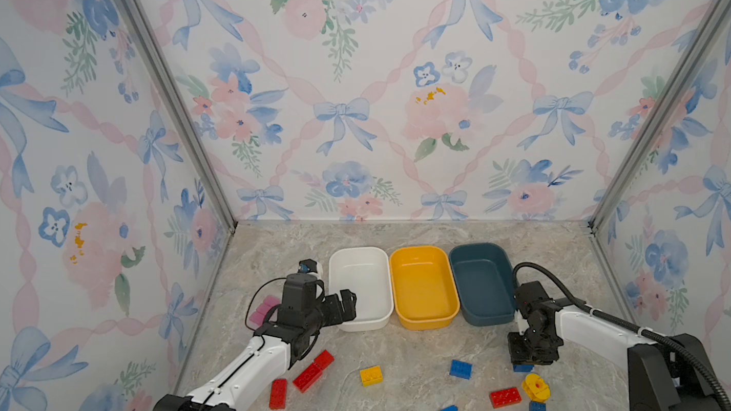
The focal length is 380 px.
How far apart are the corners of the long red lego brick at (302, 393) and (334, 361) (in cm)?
10.2
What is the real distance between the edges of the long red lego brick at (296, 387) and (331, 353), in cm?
11.3
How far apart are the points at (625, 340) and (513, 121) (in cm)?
67.6
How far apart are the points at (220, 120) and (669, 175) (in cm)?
115.0
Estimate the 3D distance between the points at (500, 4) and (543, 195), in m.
0.564
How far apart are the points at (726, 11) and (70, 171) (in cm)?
126.2
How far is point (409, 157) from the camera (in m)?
1.085
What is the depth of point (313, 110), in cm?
97.7
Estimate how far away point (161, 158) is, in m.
0.915
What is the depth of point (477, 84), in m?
0.931
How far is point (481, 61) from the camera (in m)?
0.889
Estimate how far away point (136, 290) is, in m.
0.790
